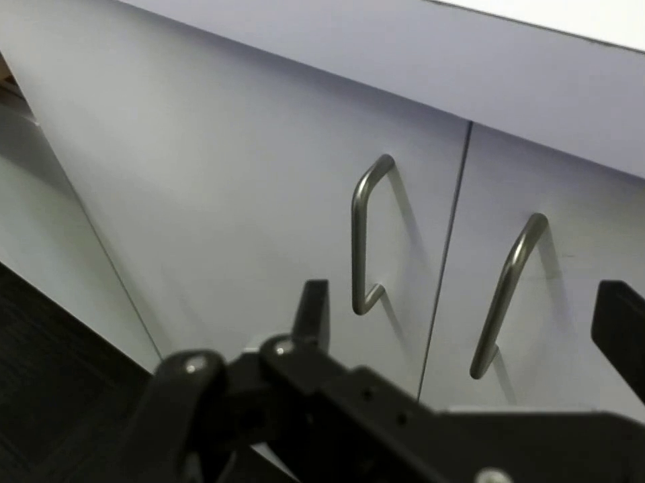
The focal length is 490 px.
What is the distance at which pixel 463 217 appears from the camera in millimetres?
257

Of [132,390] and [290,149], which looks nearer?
[290,149]

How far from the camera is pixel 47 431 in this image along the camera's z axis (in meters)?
1.070

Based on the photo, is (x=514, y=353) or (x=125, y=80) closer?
(x=514, y=353)

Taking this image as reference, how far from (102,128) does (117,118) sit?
3.6cm

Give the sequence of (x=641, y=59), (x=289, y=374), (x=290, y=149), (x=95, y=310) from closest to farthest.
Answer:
1. (x=289, y=374)
2. (x=641, y=59)
3. (x=290, y=149)
4. (x=95, y=310)

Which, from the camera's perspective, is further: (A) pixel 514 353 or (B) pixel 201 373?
(A) pixel 514 353

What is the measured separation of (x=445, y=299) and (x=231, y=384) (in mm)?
225

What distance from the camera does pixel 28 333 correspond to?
122.7 centimetres

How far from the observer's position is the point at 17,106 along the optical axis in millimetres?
538

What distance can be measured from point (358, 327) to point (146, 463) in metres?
0.326

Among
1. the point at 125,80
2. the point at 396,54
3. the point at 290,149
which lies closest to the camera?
the point at 396,54

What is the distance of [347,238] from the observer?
0.333 meters

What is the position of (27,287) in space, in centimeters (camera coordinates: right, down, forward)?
(-73.5, 11.6, 131.0)

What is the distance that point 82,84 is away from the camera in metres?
0.414

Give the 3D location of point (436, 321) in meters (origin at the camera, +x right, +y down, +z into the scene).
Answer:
(0.079, 0.056, 0.335)

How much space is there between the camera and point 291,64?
25.9 centimetres

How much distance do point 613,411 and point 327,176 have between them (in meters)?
0.228

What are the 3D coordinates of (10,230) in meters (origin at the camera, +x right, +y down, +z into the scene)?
(-0.538, -0.019, 0.910)

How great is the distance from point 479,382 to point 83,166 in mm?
431

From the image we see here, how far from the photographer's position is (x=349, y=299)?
38.2 centimetres

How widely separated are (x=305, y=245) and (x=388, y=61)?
0.622 ft

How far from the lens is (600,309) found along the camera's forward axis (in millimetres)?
148
